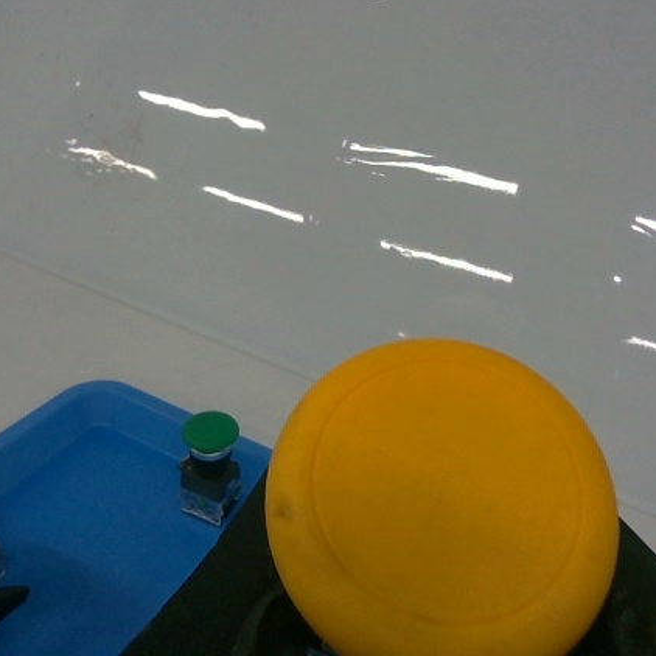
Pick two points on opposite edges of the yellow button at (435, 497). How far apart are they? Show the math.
True span ≈ 3.7 cm
Endpoints: (266, 497), (614, 497)
Span in pixels = 614 − 266 = 348 px
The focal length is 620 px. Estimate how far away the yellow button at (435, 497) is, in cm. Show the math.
Depth = focal length × true span ÷ span in pixels = 620 × 3.7 ÷ 348 = 6.6 cm
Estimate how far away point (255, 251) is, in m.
0.649
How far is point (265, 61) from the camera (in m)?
0.649
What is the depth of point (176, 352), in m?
0.624
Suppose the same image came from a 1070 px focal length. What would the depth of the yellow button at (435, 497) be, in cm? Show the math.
Depth = focal length × true span ÷ span in pixels = 1070 × 3.7 ÷ 348 = 11.4 cm
